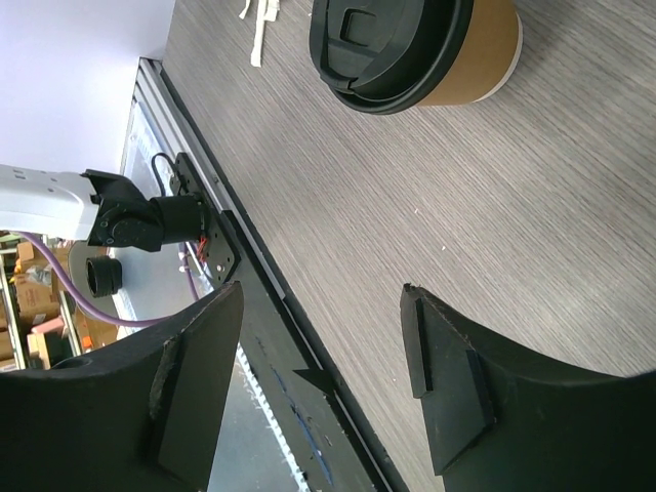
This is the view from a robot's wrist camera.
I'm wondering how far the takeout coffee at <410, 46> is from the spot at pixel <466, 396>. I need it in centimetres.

Somewhere around 13.9 centimetres.

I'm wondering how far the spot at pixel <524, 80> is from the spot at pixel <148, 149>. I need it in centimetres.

Somewhere around 62.0 centimetres.

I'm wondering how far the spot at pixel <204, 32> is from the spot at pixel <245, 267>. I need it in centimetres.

Somewhere around 29.5 centimetres.

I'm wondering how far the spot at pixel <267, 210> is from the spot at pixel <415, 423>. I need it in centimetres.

Somewhere around 25.8 centimetres.

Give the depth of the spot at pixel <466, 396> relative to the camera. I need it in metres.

Its depth is about 0.085 metres.

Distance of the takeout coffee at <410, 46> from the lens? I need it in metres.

0.164 metres or so.

